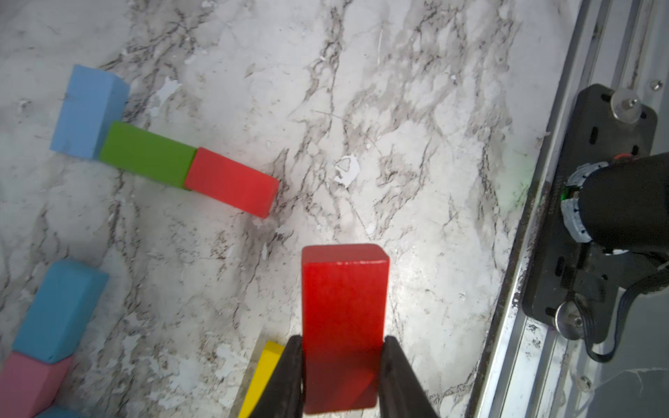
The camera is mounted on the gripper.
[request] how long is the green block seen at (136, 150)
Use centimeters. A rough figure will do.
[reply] 6 centimetres
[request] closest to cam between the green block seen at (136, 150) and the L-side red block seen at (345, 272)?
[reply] the L-side red block
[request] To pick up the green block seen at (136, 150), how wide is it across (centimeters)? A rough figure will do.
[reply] 3 centimetres
